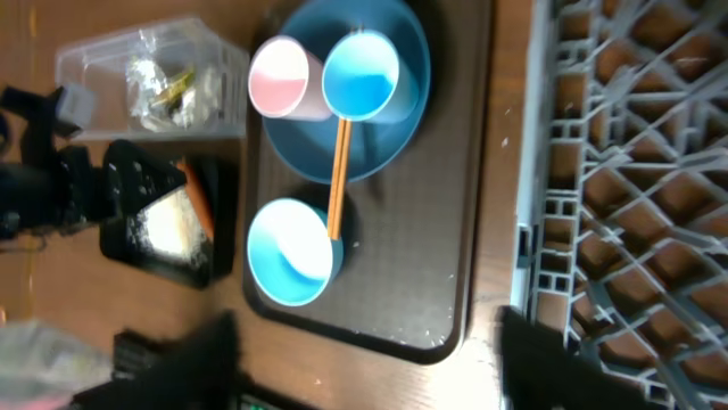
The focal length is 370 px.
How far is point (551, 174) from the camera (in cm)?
33.3
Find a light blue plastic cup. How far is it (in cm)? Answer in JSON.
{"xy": [370, 84], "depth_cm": 36.1}
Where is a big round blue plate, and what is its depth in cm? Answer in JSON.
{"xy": [324, 21], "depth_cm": 40.1}
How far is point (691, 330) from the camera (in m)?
0.288
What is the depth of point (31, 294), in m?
0.821
